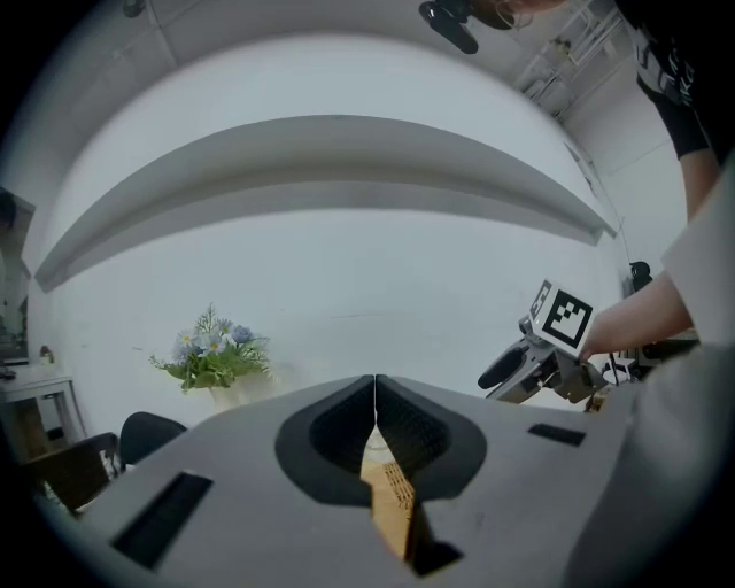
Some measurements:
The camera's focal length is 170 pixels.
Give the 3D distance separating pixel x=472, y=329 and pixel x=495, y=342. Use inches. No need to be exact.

Around 4 inches.

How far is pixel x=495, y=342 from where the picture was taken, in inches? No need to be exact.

Around 18 inches.

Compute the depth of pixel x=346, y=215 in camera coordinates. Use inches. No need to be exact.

Around 17 inches.

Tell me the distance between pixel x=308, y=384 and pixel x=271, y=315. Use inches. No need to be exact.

Around 7 inches.

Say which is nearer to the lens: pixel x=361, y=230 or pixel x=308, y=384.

Pixel x=308, y=384.

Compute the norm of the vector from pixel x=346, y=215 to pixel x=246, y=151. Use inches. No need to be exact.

Around 13 inches.

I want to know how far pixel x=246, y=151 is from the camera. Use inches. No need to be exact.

Around 12 inches.

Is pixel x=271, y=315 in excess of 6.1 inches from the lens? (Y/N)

Y.

